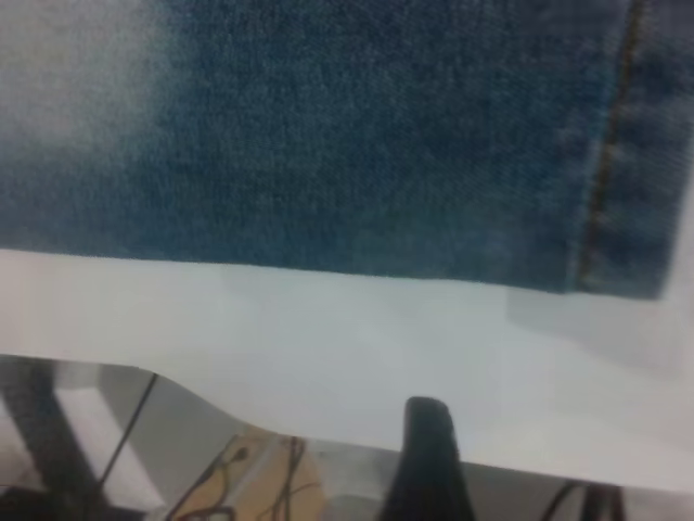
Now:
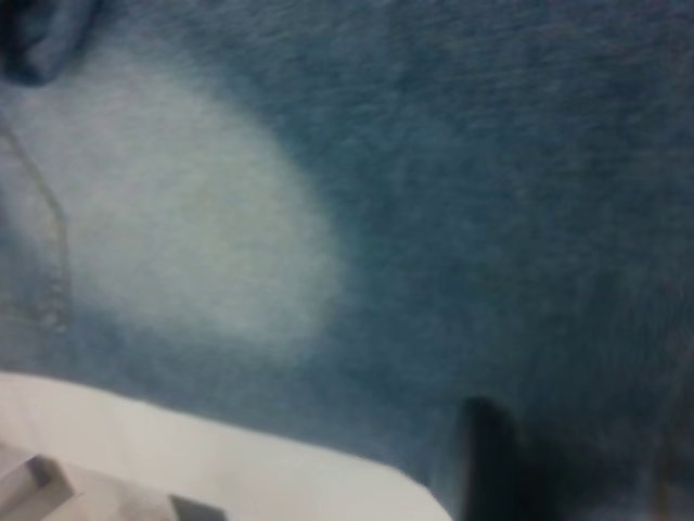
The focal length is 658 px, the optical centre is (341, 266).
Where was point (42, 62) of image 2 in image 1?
out of view
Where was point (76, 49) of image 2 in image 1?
out of view
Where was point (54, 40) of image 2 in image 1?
out of view
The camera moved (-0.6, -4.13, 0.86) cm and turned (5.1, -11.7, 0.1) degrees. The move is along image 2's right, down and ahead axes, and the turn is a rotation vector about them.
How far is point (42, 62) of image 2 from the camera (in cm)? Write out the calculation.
Match in image 1: out of view, so can't triangulate
Depth by eye ≈ 18.6 cm
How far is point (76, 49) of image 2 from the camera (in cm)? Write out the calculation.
Match in image 1: out of view, so can't triangulate
Depth by eye ≈ 18.3 cm
